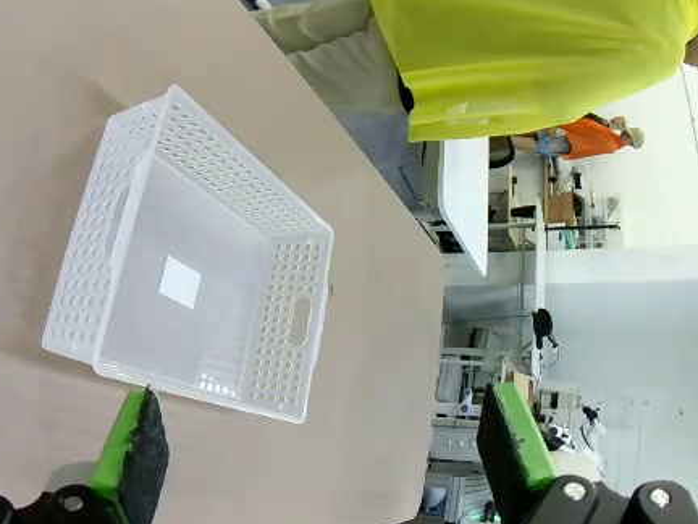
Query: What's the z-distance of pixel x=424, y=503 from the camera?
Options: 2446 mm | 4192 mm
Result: 2446 mm
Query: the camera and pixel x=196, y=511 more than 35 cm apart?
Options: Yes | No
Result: Yes
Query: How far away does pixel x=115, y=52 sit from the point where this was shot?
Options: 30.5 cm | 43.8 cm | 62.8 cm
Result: 43.8 cm
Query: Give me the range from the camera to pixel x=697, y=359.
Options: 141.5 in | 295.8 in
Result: 141.5 in
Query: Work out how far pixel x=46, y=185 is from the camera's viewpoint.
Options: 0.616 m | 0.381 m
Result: 0.381 m
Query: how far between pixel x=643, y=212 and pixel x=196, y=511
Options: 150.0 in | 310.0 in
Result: 150.0 in
